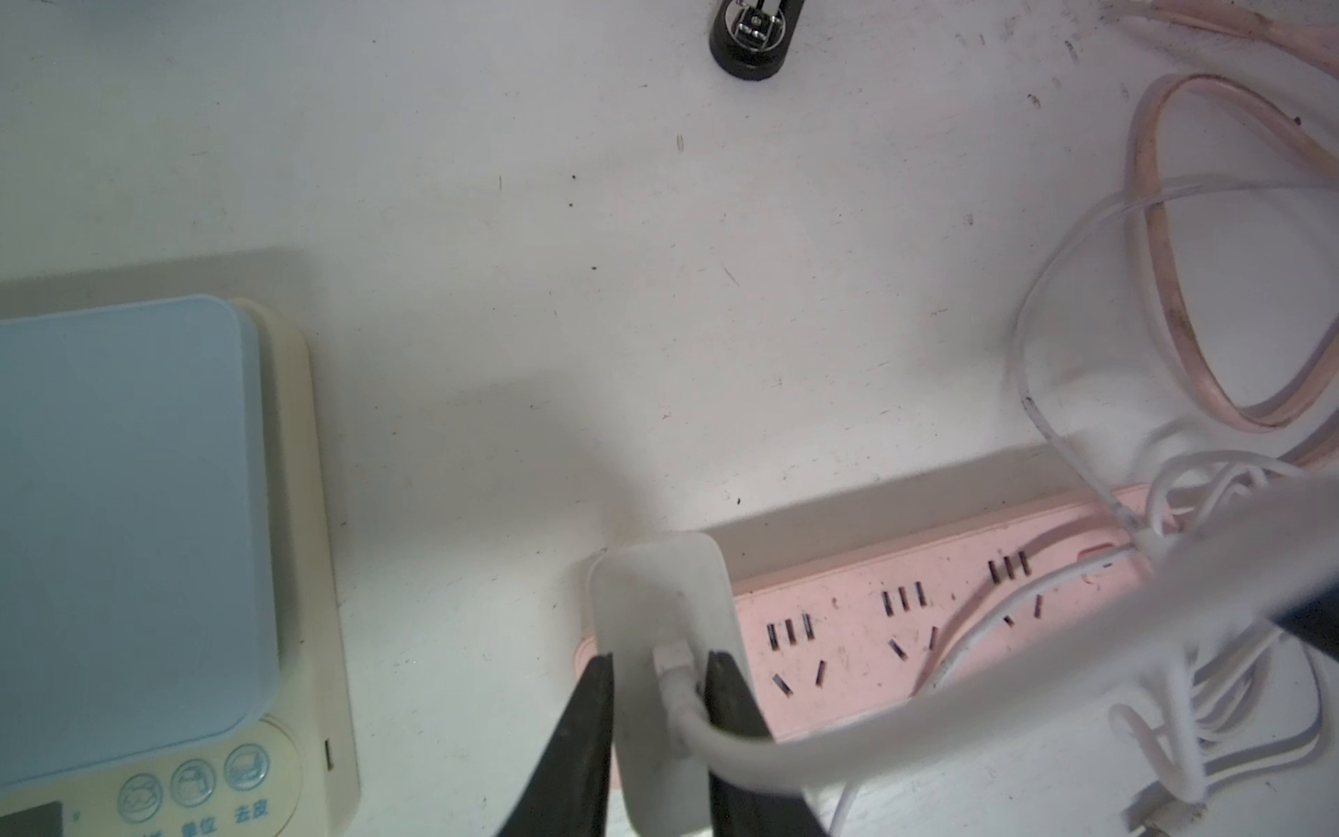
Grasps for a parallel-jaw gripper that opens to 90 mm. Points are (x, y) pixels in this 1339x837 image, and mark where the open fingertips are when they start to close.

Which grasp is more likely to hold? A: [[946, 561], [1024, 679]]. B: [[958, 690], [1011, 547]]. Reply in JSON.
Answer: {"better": "A", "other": "slips"}

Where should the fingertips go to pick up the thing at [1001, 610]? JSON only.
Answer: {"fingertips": [[960, 580], [1008, 659]]}

